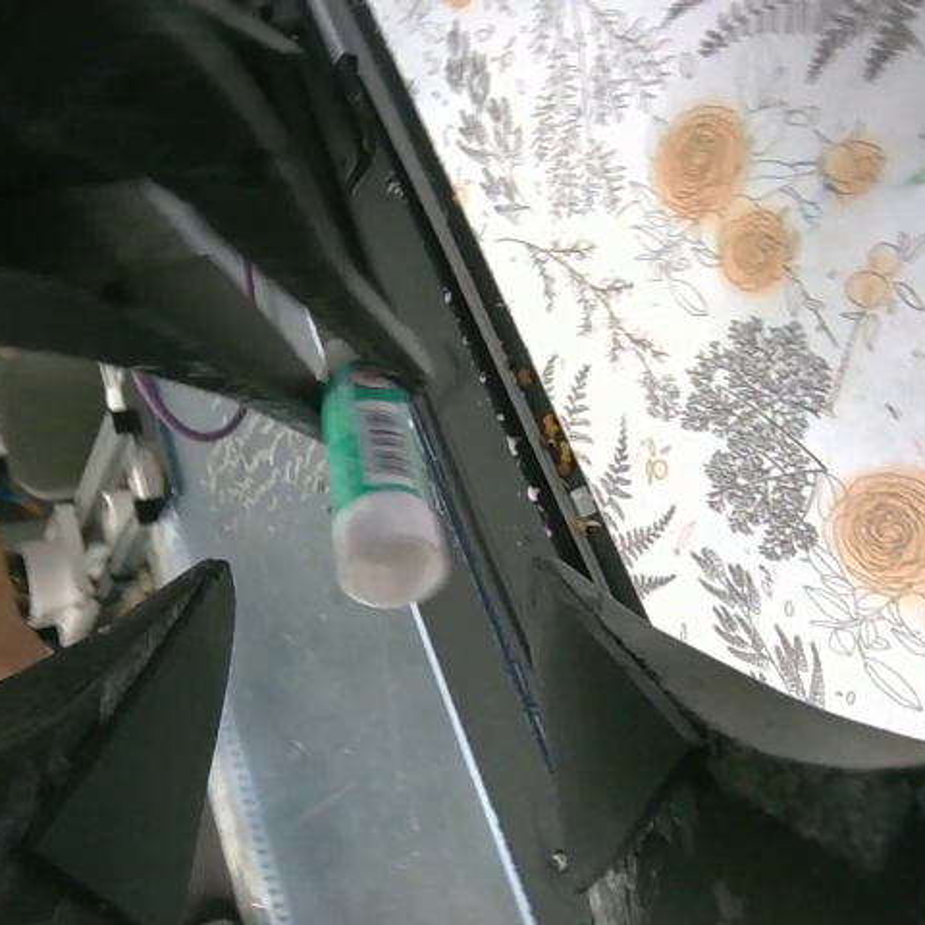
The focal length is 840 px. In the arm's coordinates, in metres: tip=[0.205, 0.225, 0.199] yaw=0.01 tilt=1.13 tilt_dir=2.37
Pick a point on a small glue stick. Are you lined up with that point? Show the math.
Small glue stick: pixel (390, 548)
Spot straight below the gripper: (396, 570)
Gap right in the picture ≈ -0.002 m
Gap up in the picture ≈ 0.004 m
Picture right, in the arm's axes = (cos(yaw), sin(yaw)) = (cos(0.01), sin(0.01)) = (1.000, 0.010)
Picture up, in the arm's axes = (-sin(yaw), cos(yaw)) = (-0.010, 1.000)
Move = gap right * picture right + gap up * picture up = -0.002 * (1.000, 0.010) + 0.004 * (-0.010, 1.000) = (-0.002, 0.004) m
Target = tip + move = (0.205, 0.225) + (-0.002, 0.004) = (0.203, 0.229) m
Length of the move = sqrt((-0.002)^2 + 0.004^2) = 0.004 m
Lined up (within 0.02 m)? 0.004 < 0.02, so yes
